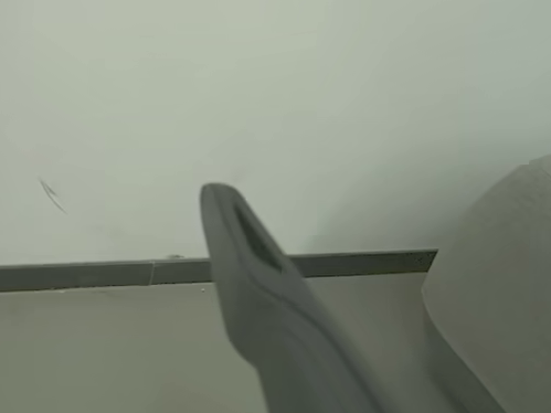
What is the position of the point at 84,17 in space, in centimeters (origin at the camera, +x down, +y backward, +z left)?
(-21.9, -57.7, 21.3)

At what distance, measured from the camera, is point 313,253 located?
938 mm

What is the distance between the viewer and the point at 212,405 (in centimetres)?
70.1

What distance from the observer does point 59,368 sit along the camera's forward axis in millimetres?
670

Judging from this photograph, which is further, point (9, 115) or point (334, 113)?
point (334, 113)

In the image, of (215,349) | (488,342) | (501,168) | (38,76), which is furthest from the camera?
(501,168)

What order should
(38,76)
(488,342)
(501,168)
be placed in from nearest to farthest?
(38,76) < (488,342) < (501,168)

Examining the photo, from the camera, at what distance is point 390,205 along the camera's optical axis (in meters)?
0.927

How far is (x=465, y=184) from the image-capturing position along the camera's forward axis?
0.947 m

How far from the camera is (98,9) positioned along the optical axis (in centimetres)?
57.8

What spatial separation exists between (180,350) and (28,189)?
30.8cm

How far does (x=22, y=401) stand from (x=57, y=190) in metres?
0.274

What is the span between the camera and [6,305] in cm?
72.5

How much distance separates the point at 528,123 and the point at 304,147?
34.0cm

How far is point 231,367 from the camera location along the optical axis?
75.9cm

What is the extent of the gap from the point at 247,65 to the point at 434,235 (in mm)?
472

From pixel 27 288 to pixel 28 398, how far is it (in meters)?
0.187

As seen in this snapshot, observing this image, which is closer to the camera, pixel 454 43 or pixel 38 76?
pixel 38 76

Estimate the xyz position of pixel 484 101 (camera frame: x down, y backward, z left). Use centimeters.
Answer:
(-15.0, -85.6, -28.3)

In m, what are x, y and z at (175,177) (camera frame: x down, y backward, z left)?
(-0.039, -0.750, 0.137)

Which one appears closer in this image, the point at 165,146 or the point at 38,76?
the point at 38,76

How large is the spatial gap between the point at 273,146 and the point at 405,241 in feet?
1.064

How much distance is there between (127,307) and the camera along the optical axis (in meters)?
0.792
